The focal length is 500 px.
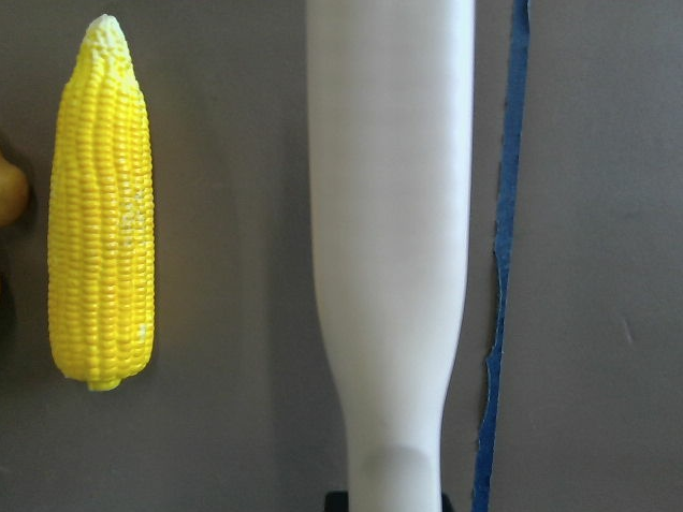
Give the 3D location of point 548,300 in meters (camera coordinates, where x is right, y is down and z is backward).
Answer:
(0.120, 0.026, -0.288)

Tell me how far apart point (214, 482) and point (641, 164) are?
1.032 ft

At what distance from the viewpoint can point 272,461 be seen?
308 mm

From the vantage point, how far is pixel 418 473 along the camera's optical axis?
11.5cm

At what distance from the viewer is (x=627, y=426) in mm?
299

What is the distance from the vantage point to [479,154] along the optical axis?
27.5cm

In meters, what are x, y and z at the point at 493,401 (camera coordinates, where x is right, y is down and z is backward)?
(0.091, 0.088, -0.299)

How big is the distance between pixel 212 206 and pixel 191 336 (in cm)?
7.9

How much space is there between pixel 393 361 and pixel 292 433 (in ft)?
0.698

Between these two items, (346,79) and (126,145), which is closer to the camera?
(346,79)

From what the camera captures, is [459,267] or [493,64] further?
[493,64]

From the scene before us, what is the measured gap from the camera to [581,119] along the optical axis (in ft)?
0.887

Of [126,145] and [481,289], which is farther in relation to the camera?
[481,289]

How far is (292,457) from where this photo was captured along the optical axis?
0.307 metres

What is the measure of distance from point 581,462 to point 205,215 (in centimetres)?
27.1

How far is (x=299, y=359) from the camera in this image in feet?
0.972

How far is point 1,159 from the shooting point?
0.265 meters

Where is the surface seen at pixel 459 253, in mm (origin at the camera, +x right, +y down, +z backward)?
(28, -1, -119)

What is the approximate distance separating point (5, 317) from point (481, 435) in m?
0.295

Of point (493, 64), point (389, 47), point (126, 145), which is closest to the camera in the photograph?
point (389, 47)

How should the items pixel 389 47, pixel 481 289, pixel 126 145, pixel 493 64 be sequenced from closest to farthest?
1. pixel 389 47
2. pixel 126 145
3. pixel 493 64
4. pixel 481 289

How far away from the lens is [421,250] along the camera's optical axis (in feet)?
0.370

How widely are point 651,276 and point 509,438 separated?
0.414 ft
